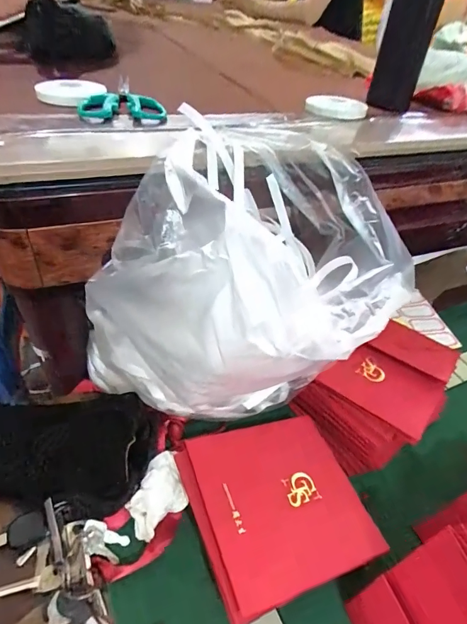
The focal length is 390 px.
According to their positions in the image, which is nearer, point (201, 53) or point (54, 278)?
point (54, 278)

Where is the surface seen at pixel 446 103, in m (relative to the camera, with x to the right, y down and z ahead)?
(0.309, -0.303, 0.568)

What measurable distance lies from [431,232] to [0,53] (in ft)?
2.354

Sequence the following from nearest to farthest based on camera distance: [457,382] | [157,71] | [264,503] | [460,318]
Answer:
[264,503] < [457,382] < [460,318] < [157,71]

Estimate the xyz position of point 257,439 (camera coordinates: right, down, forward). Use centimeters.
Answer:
(2.4, 12.3, 38.1)

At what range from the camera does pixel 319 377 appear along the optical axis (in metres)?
0.423

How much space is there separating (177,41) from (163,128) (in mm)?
740

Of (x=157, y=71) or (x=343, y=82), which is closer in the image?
(x=343, y=82)

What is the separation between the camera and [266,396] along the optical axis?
396 mm

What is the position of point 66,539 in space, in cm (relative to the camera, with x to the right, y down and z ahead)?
(-14.6, 19.8, 34.2)

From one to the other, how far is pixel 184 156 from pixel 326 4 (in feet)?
4.506

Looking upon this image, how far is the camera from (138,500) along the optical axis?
359mm

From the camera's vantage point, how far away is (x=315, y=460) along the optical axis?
37.7cm

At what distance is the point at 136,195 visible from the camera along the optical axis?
355 millimetres

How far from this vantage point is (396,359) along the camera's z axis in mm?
430

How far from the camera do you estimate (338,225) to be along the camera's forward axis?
0.391 meters

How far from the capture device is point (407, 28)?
501 mm

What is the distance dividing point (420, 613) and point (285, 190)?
370 millimetres

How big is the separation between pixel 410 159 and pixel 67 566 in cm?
55.4

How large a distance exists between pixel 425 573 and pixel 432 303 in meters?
0.478

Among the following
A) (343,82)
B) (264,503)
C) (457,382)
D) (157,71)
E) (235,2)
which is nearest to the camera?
(264,503)

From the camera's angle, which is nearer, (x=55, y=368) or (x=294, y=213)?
(x=294, y=213)

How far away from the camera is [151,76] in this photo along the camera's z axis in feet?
3.221
